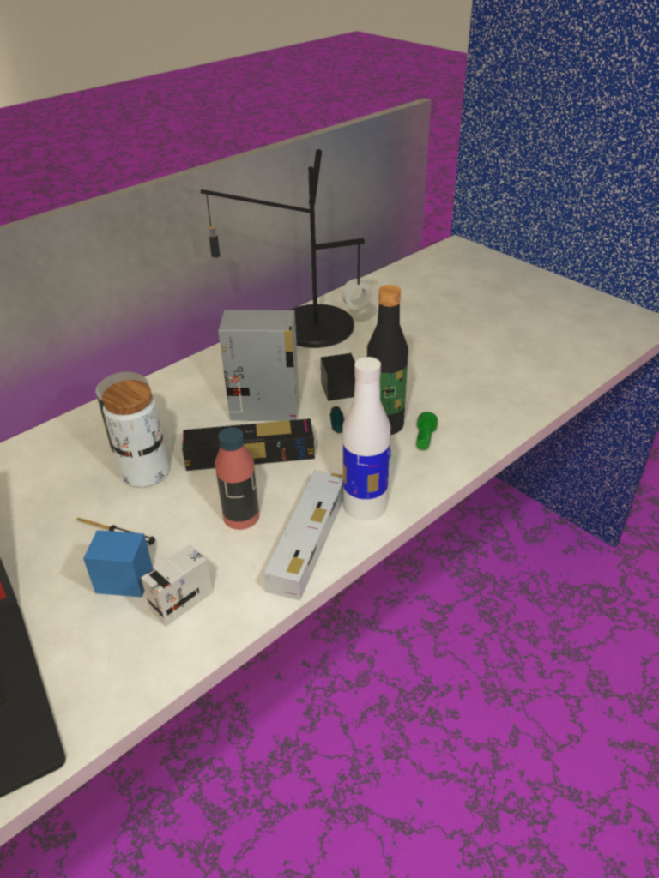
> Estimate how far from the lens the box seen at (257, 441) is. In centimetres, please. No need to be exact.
About 105 centimeters
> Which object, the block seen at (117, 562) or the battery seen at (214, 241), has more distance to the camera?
The battery
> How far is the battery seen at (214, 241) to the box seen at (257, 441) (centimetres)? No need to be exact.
About 35 centimeters
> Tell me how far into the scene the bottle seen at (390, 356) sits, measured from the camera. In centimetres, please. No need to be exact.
About 103 centimeters
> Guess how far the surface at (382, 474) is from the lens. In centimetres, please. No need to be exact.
About 94 centimeters
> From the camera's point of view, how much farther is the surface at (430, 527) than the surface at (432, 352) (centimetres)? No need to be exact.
About 50 centimeters
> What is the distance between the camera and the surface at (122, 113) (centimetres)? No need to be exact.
About 454 centimeters
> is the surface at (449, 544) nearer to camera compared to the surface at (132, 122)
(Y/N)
Y
